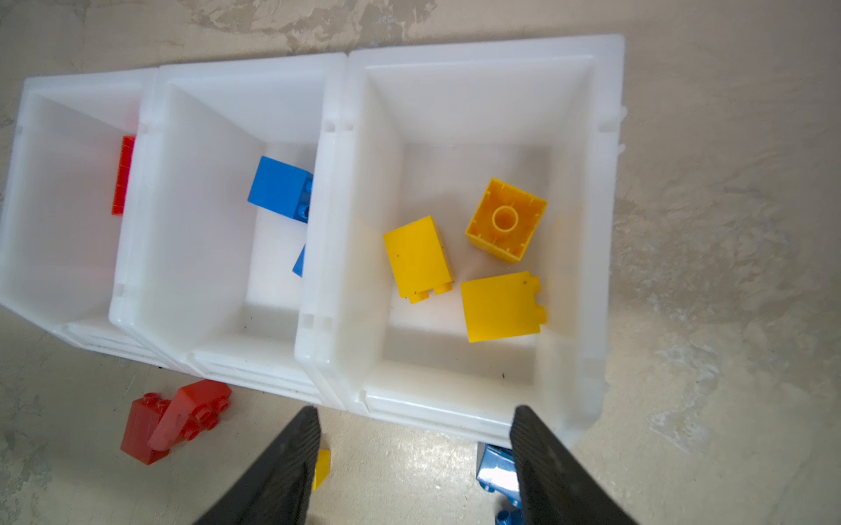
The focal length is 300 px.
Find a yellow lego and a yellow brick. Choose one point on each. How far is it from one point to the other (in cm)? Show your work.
Yellow lego: pixel (509, 212), depth ~ 16.0 cm
Yellow brick: pixel (413, 245), depth ~ 17.7 cm
Difference in the image plane ~ 5.4 cm
Depth difference = 17.7 - 16.0 = 1.7 cm
Total distance = sqrt(difference in the image plane**2 + depth difference**2) = sqrt(5.4**2 + 1.7**2) = 5.7 cm
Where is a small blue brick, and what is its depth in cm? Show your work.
Position in the image: (281, 188)
Edge pixels: (276, 212), (292, 166)
Span in the image = sqrt((292 - 276)**2 + (212 - 166)**2) = 49 px
True span ~ 3.1 cm
Depth = focal length * true span / span in the image = 300 * 3.1 / 49 = 19.0 cm
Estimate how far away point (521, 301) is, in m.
0.163
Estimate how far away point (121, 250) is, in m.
0.172
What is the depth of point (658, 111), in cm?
18.3
